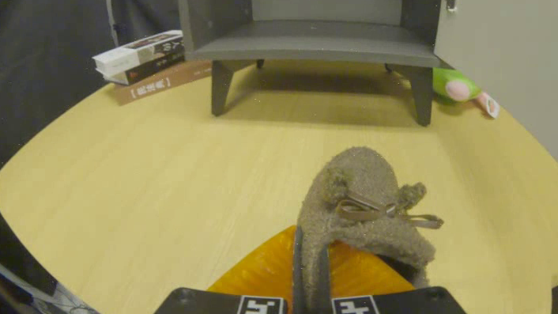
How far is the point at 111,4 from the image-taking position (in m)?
0.704

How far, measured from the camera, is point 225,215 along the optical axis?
0.275m

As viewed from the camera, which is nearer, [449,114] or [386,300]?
[386,300]

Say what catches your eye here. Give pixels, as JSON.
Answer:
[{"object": "fuzzy shoe", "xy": [365, 207]}]

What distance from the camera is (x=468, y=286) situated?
0.171m

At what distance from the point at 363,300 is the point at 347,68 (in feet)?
1.858

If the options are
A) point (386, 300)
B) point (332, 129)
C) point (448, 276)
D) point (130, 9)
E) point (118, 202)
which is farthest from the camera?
point (130, 9)

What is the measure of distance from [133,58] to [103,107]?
0.159 meters

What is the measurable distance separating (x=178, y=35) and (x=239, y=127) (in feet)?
1.166

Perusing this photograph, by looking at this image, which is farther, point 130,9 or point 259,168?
point 130,9

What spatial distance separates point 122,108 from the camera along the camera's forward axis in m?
0.489

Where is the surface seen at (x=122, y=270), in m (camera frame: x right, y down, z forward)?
(-0.174, 0.146, 0.218)

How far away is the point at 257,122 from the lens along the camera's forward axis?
0.405m

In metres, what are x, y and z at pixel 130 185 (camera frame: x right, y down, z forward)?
(-0.205, 0.049, 0.316)

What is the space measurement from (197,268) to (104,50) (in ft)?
3.443

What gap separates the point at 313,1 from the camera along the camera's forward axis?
43.8 centimetres

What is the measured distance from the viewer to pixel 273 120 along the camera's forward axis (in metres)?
0.406

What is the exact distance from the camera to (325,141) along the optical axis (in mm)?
358
